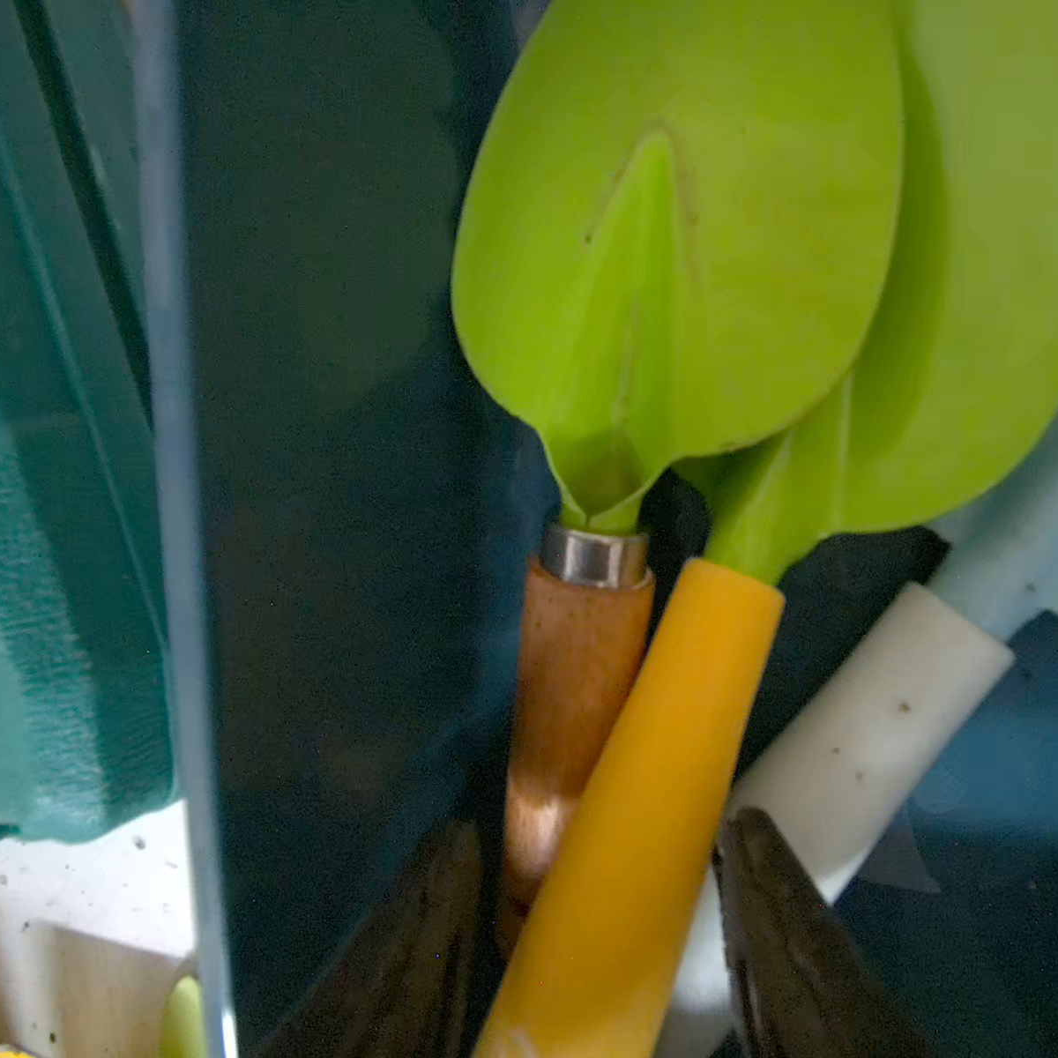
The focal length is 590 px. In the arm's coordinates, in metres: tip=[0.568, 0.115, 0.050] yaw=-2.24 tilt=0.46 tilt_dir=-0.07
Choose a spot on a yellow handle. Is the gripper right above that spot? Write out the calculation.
Yellow handle: pixel (587, 979)
Where the gripper would land: (590, 855)
Offset right in the image ≈ 0.003 m
Offset up in the image ≈ -0.009 m
Image right, in the arm's axes = (cos(yaw), sin(yaw)) = (cos(-2.24), sin(-2.24)) = (-0.620, -0.784)
Image up, in the arm's axes = (-sin(yaw), cos(yaw)) = (0.784, -0.620)
Move = offset right × image right + offset up × image up = 0.003 × (-0.620, -0.784) + (-0.009) × (0.784, -0.620) = (-0.009, 0.003) m
New position = tip + move = (0.568, 0.115) + (-0.009, 0.003) = (0.559, 0.118) m
Length of the move = √((-0.009)² + 0.003²) = 0.009 m
Lined up (within 0.02 m)? 0.009 < 0.02, so yes
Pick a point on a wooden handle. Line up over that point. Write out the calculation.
Wooden handle: pixel (582, 626)
Where the gripper would land: (590, 855)
Offset right in the image ≈ -0.002 m
Offset up in the image ≈ 0.034 m
Image right, in the arm's axes = (cos(yaw), sin(yaw)) = (cos(-2.24), sin(-2.24)) = (-0.620, -0.784)
Image up, in the arm's axes = (-sin(yaw), cos(yaw)) = (0.784, -0.620)
Move = offset right × image right + offset up × image up = -0.002 × (-0.620, -0.784) + 0.034 × (0.784, -0.620) = (0.028, -0.020) m
New position = tip + move = (0.568, 0.115) + (0.028, -0.020) = (0.596, 0.095) m
Length of the move = √(0.028² + (-0.020)²) = 0.034 m
Lined up before moving (within 0.02 m)? 0.034 ≥ 0.02, so no
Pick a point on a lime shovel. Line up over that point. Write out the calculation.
Lime shovel: pixel (688, 185)
Where the gripper would land: (590, 855)
Offset right in the image ≈ 0.013 m
Offset up in the image ≈ 0.096 m
Image right, in the arm's axes = (cos(yaw), sin(yaw)) = (cos(-2.24), sin(-2.24)) = (-0.620, -0.784)
Image up, in the arm's axes = (-sin(yaw), cos(yaw)) = (0.784, -0.620)
Move = offset right × image right + offset up × image up = 0.013 × (-0.620, -0.784) + 0.096 × (0.784, -0.620) = (0.067, -0.070) m
New position = tip + move = (0.568, 0.115) + (0.067, -0.070) = (0.635, 0.045) m
Length of the move = √(0.067² + (-0.070)²) = 0.097 m
Lined up before moving (within 0.02 m)? 0.097 ≥ 0.02, so no
